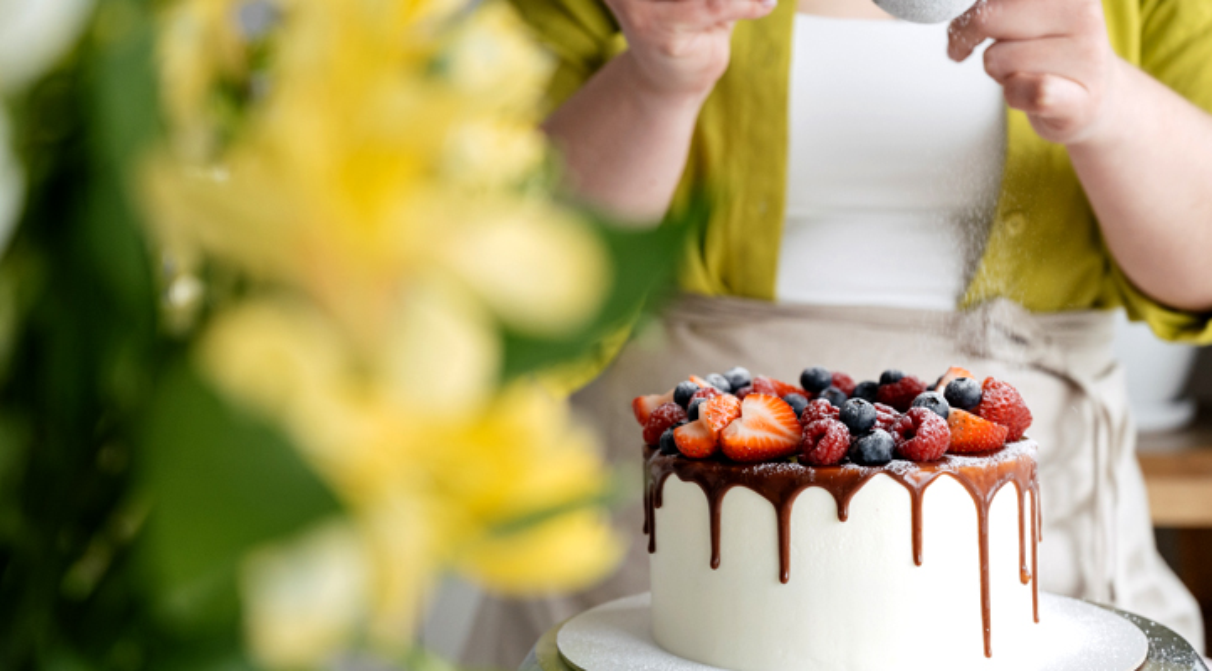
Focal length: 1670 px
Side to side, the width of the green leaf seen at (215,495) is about 40 millimeters.
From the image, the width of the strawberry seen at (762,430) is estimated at 31 millimeters.
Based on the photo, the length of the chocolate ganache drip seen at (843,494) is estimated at 176 millimeters.
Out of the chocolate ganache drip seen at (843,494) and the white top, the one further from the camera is the white top.
